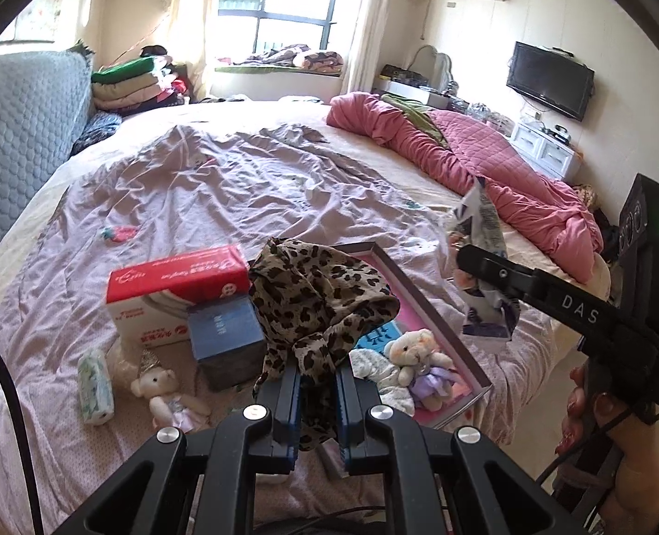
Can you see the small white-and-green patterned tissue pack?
Yes
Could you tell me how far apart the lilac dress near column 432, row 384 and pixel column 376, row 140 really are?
1050 mm
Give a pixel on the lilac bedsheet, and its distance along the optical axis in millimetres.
column 212, row 192, 579 mm
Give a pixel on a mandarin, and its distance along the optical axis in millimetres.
No mandarin visible
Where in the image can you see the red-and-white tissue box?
column 170, row 294
